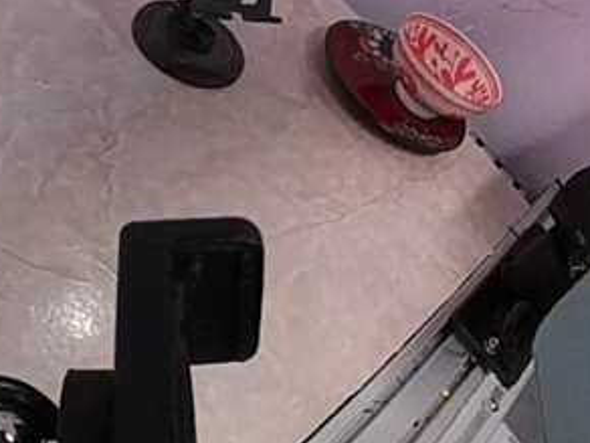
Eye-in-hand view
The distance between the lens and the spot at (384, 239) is 0.53 meters.
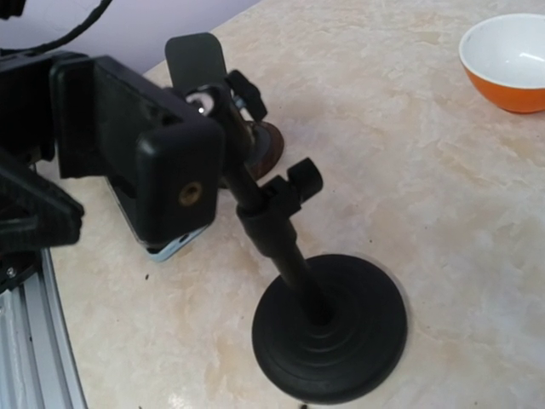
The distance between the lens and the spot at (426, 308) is 0.29 meters.
